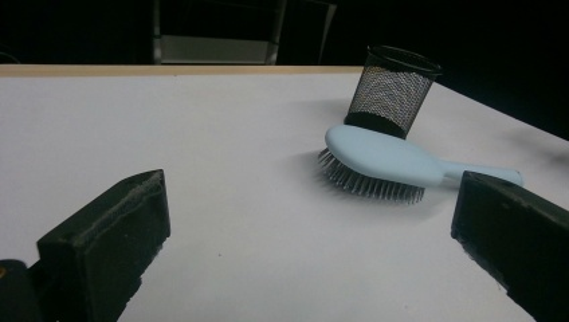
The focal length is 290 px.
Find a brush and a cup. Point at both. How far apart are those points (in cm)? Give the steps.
Brush: at (373, 164), depth ≈ 23.9 cm
Cup: at (400, 74), depth ≈ 31.3 cm
Difference across the image ≈ 10.9 cm
Depth difference = 31.3 - 23.9 = 7.4 cm
Total distance = √(difference across the image² + depth difference²) = √(10.9² + 7.4²) = 13.2 cm
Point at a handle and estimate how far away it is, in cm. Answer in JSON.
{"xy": [455, 168], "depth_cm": 29.0}
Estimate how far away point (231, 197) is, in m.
0.233
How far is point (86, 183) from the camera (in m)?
0.214
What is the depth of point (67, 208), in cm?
19.3
